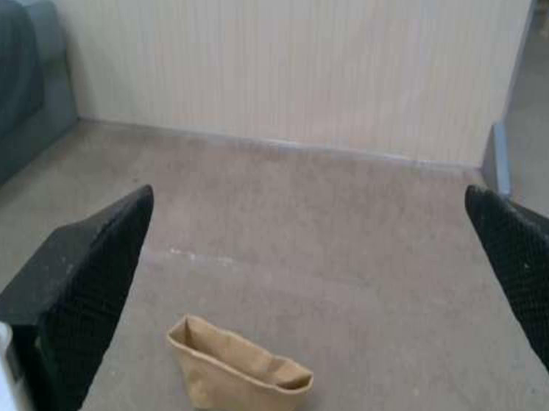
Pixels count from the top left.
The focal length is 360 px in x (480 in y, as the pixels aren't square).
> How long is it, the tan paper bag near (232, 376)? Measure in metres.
Roughly 0.182 m
